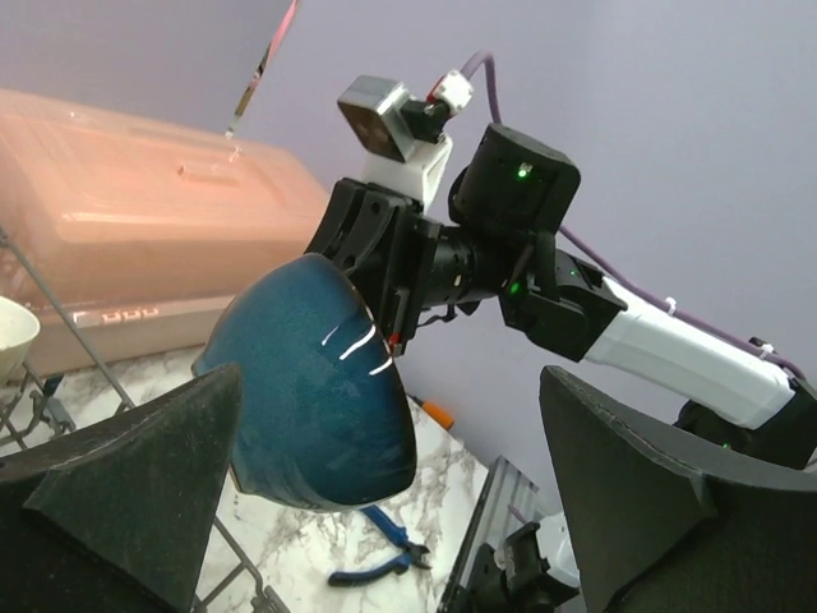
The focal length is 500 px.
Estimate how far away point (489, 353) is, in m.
0.865
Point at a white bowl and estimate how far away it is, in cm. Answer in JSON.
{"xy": [18, 322], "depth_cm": 37.0}
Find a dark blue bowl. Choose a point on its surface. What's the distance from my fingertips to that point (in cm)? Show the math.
Where the fingertips would meet: pixel (390, 376), depth ≈ 14.9 cm
Dark blue bowl: pixel (324, 441), depth ≈ 18.6 cm
Forward = object depth − fingertip depth = 18.6 − 14.9 = 3.7 cm
Right of the fingertips ≈ -2.6 cm
Down from the fingertips ≈ 2.9 cm
Total distance = √(forward² + right² + down²) = √(3.7² + (-2.6)² + 2.9²) = 5.4 cm
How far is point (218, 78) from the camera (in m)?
0.736
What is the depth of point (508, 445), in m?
0.904
